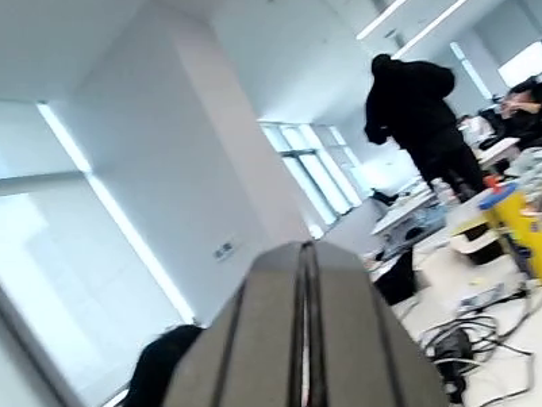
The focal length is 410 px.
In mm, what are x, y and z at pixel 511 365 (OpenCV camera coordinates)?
(377, 253, 603)

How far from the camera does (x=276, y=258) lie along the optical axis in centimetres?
8.4

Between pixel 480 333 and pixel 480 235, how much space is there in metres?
0.570

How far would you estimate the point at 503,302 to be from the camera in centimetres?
81.4

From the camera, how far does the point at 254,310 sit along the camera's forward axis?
2.79 inches

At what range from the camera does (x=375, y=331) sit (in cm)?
6.6

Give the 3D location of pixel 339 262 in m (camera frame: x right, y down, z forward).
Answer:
(0.014, 0.012, 0.081)

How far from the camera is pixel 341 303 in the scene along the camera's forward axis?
0.231 feet

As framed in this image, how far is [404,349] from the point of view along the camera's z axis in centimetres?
6.3

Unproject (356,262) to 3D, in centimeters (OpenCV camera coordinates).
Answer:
(1.7, 1.2, 8.1)

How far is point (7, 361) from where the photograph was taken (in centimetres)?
198.7

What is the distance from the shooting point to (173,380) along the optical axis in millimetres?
62

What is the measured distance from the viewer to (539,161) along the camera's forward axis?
4.515ft
